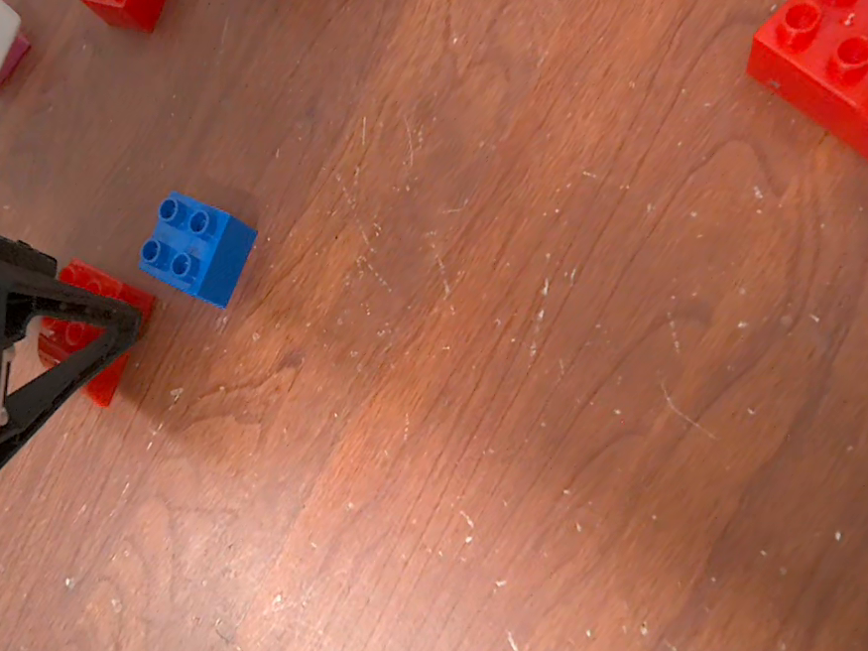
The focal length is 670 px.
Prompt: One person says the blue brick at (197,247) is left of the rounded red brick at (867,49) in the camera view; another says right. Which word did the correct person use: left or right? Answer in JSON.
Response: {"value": "left"}

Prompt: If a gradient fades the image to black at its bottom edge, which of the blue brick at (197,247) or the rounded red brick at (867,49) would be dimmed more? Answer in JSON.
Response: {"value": "the blue brick"}

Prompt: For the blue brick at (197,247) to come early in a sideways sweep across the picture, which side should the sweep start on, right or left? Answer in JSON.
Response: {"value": "left"}

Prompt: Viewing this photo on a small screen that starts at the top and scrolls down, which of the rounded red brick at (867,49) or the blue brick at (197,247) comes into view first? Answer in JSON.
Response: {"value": "the rounded red brick"}

